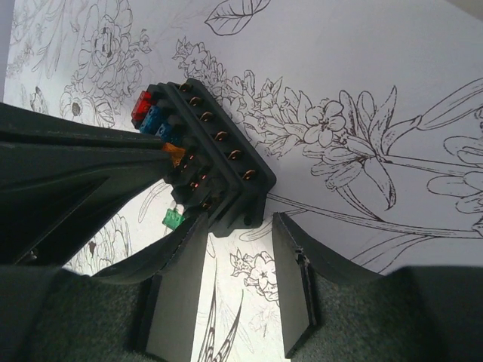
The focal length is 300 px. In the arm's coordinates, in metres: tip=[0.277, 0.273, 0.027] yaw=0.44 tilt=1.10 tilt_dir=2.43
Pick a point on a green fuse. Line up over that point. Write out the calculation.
Green fuse: at (173, 219)
Going straight down, the gripper lands at: (247, 217)
Gap right in the image: about -0.073 m
Gap up in the image: about -0.002 m
Image right, in the arm's axes = (cos(yaw), sin(yaw)) = (cos(0.44), sin(0.44)) = (0.905, 0.426)
Image up, in the arm's axes = (-sin(yaw), cos(yaw)) = (-0.426, 0.905)
Move = gap right * image right + gap up * image up = -0.073 * (0.905, 0.426) + (-0.002) * (-0.426, 0.905) = (-0.065, -0.033) m
Goal = tip + move = (0.277, 0.273) + (-0.065, -0.033) = (0.212, 0.240) m
Length of the move = sqrt((-0.065)^2 + (-0.033)^2) = 0.073 m
Lined up before moving (within 0.02 m)? 0.073 >= 0.02, so no
